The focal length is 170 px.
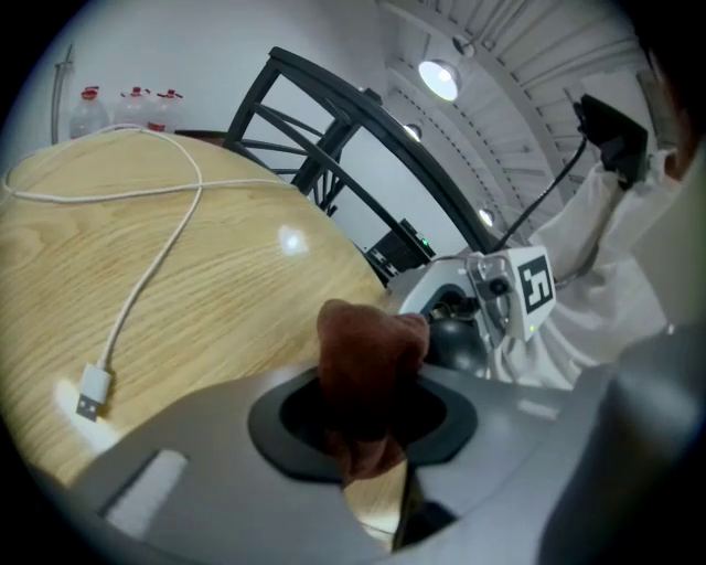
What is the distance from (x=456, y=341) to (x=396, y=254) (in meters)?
4.373

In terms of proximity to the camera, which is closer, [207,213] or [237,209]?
[207,213]

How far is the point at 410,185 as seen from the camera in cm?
338.2

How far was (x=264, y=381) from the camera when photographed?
6.5cm

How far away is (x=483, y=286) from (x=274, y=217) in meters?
0.252

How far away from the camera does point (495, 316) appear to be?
5.24 inches

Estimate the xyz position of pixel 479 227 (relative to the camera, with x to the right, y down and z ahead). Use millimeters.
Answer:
(441, -157, 493)

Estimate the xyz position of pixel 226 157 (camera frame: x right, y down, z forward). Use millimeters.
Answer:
(-209, -191, 201)

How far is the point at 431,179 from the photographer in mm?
450

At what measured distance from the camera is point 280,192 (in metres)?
0.252

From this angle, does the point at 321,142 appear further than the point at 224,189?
Yes

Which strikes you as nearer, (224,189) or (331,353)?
(331,353)

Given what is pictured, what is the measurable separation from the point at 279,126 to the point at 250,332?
65.8 cm

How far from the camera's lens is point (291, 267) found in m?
0.179

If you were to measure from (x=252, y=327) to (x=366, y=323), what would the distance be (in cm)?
9.5

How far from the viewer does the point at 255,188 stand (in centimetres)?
21.0

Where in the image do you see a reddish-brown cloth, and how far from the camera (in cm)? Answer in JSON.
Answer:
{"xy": [365, 364], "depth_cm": 6.6}

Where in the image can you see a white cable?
(94,383)

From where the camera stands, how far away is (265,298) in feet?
0.444
